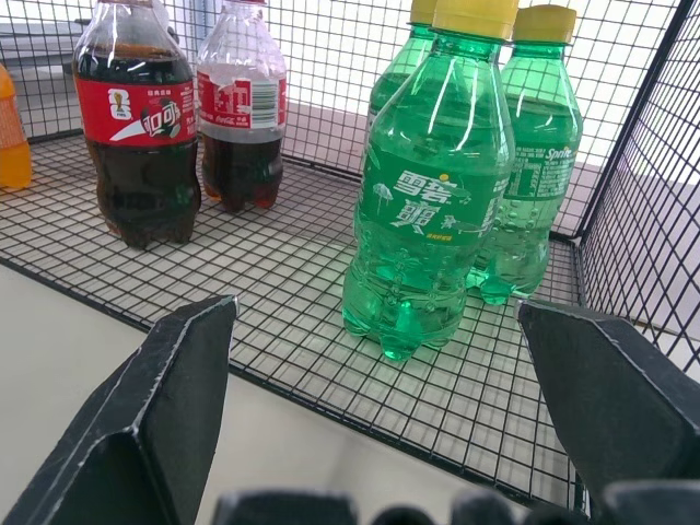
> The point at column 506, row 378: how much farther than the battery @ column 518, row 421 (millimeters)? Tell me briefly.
No battery in view, so I can't say.
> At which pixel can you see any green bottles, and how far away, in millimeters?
column 432, row 209, 181 millimeters
